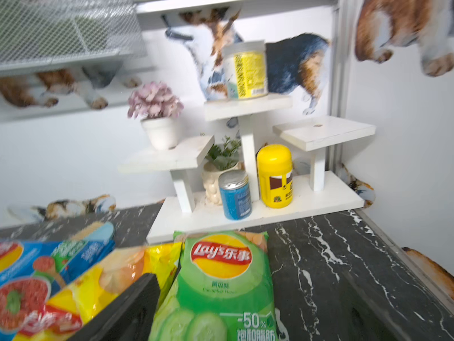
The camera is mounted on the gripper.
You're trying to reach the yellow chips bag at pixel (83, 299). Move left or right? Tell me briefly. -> Left.
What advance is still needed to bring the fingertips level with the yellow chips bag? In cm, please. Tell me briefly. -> The yellow chips bag is 7.0 centimetres ahead.
